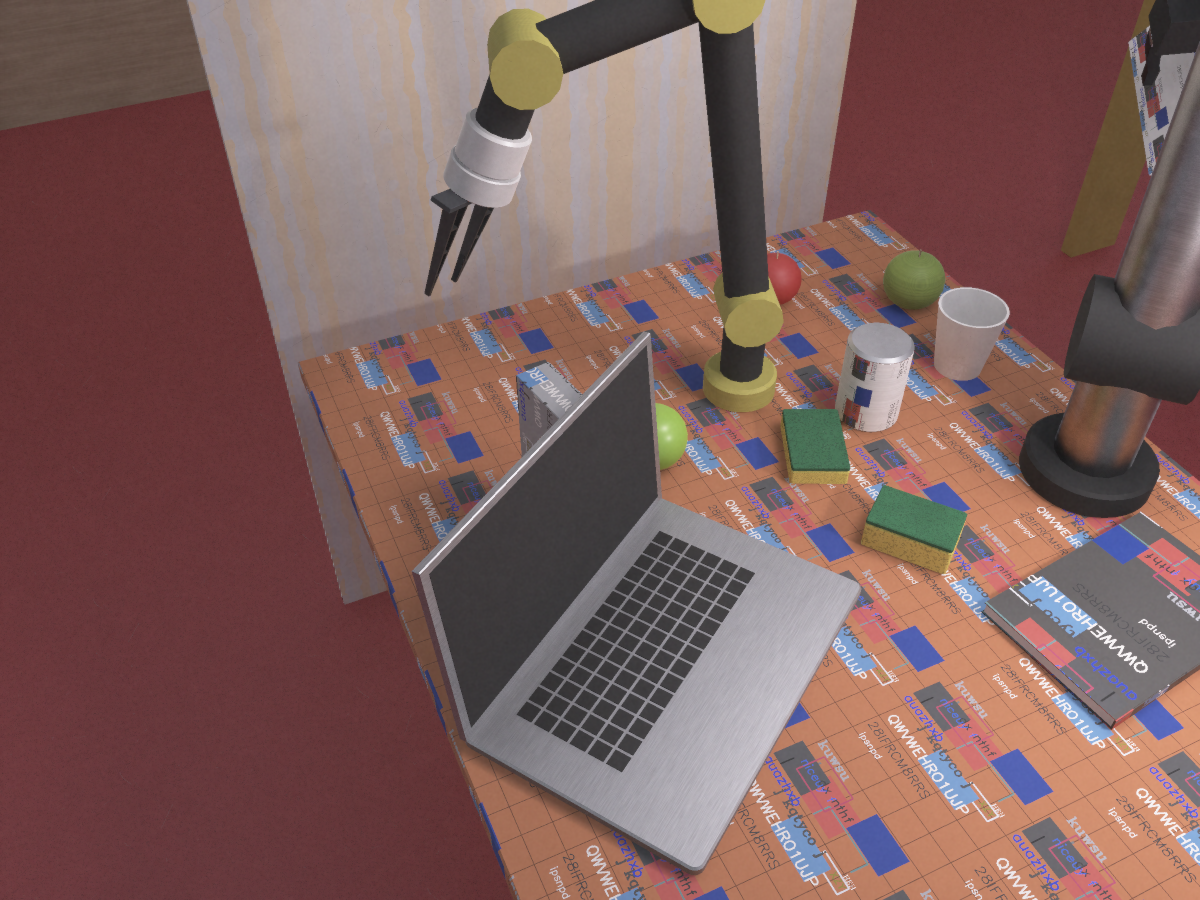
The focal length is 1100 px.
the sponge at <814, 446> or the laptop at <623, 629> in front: the laptop
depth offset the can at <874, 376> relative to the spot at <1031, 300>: -131cm
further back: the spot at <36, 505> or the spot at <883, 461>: the spot at <36, 505>
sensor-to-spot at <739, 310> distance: 121cm
